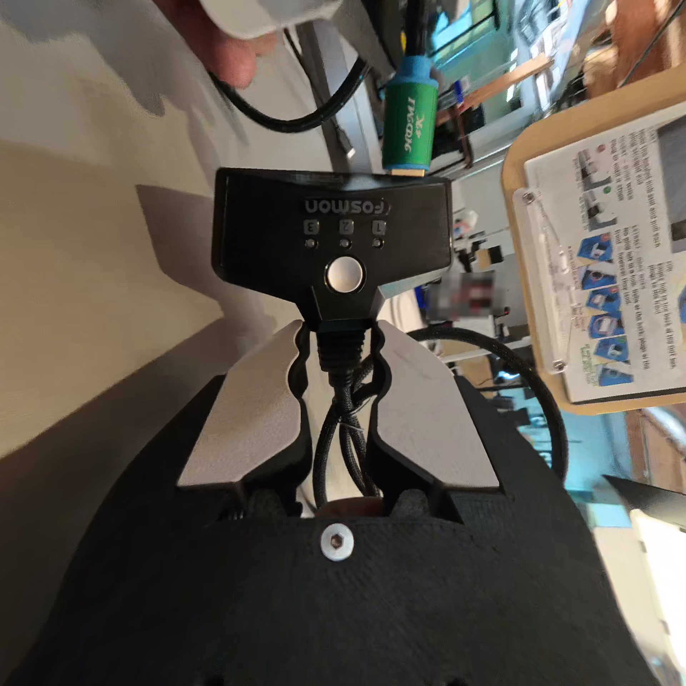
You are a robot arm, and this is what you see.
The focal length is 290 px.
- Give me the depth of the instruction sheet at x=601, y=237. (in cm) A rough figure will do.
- 31 cm
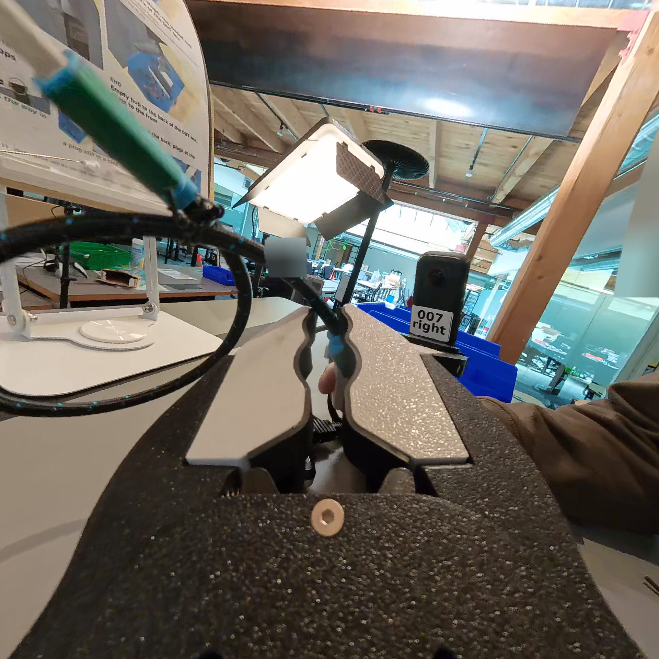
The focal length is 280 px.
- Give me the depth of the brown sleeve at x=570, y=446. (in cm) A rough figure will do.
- 28 cm
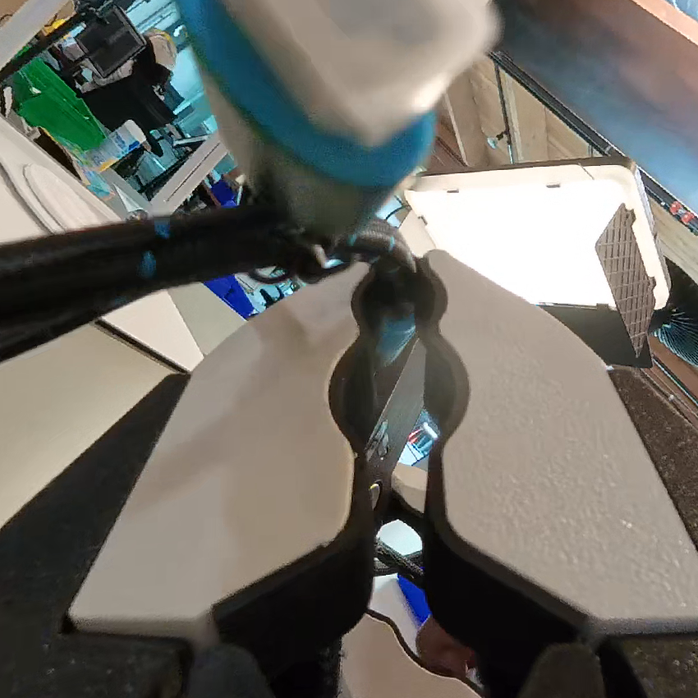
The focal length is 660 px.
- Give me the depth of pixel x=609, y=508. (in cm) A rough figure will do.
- 7 cm
